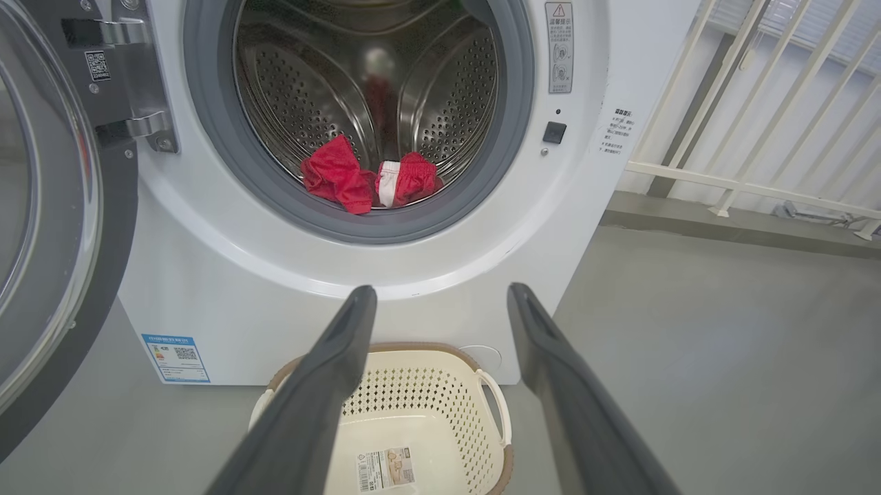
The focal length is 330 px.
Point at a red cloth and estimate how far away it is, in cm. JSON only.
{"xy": [408, 181], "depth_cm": 44.4}
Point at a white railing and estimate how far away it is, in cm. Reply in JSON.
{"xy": [738, 179], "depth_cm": 143.5}
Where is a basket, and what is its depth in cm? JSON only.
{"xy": [420, 444], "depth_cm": 51.9}
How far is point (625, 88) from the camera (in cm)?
32.7
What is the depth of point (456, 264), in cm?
44.6
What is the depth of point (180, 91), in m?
0.295
